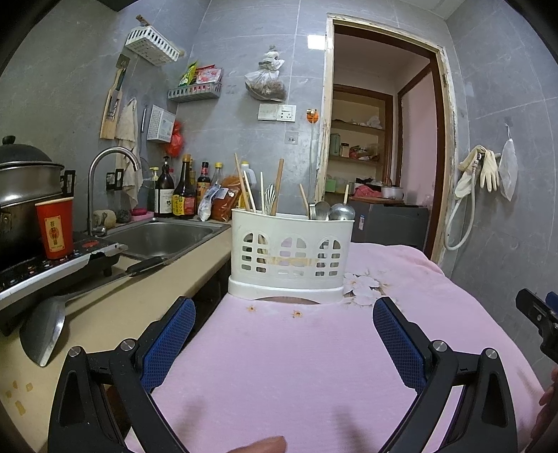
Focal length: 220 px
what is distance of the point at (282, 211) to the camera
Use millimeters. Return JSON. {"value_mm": 987}
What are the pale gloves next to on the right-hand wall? They hang next to a whitish hose or cord that loops down the wall.
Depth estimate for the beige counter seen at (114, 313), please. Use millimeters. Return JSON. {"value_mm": 203}
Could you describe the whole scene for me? This is a kitchen area with grey walls, where a beige counter on the left holds a large pot, a red cup and a ladle or similar long-handled tool near a metal sink. A pink surface fills the middle, and black and blue gripper fingers reach in from the edges of the view. Bottles stand behind the sink, gloves hang on the right wall, and a doorway at the back leads to a space with shelves.
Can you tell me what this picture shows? It shows a kitchen with grey tiled walls, a sink along a counter on the left, and a pink-topped table in the middle with a white slotted basket at its far end.
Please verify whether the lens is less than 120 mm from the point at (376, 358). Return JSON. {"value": false}
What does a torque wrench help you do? It helps you tighten a bolt or nut to a chosen amount of turning force.
